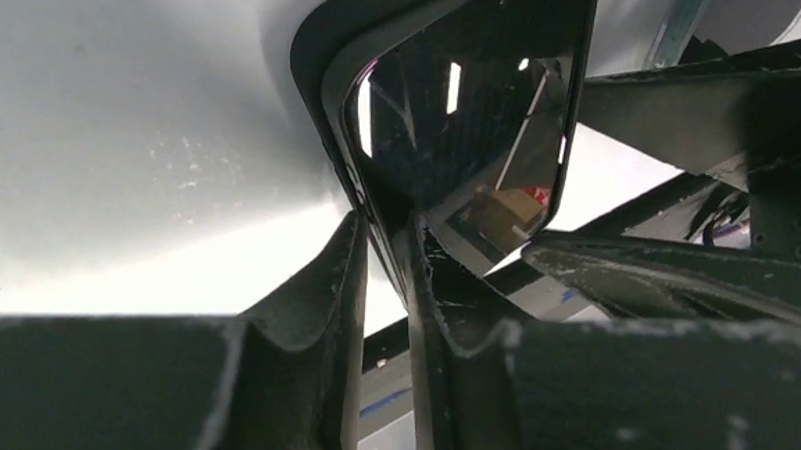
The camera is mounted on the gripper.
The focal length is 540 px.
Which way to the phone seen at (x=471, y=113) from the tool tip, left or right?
right
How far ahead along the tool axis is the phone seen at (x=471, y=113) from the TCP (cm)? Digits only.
1.3
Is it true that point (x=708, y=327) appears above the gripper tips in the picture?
no
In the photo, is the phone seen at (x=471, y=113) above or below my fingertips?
above
